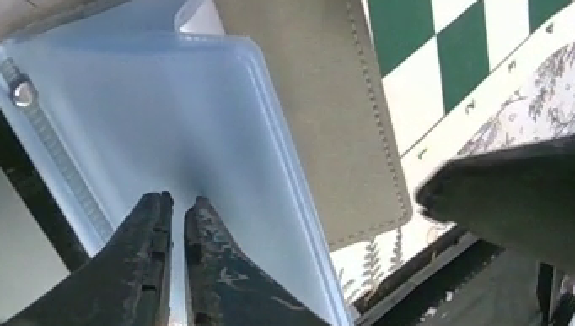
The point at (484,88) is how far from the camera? 32.8 centimeters
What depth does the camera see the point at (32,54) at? 14.5 centimeters
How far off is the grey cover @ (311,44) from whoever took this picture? 17.2 centimeters
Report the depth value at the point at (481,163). 14.8 centimeters
